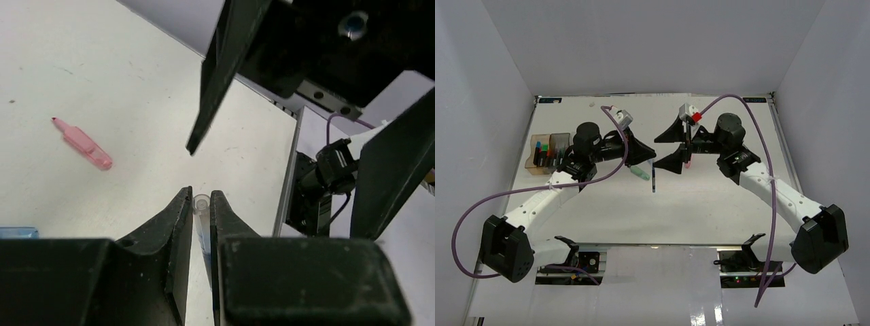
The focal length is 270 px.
i need the depth for point (154, 138)
(Unit: inches) Round it. Answer in JSON.
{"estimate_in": 19}
Is the thin pen at (202, 204) nearer to the camera than point (173, 81), or the other way round? Answer in JSON.
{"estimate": "thin pen at (202, 204)"}
At what distance from the camera does point (140, 131) appear? (Unit: inches) Round it. Answer in JSON.
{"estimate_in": 19}
In this picture, how far from the camera is point (239, 200)? (Unit: inches) Round it. Answer in JSON.
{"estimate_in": 20}
distance from camera to point (370, 199)? (Unit: inches) Round it. Answer in JSON.
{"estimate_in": 5}
Point (165, 144) or point (233, 38): which one is farther away from the camera? Answer in JSON.
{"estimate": "point (165, 144)"}
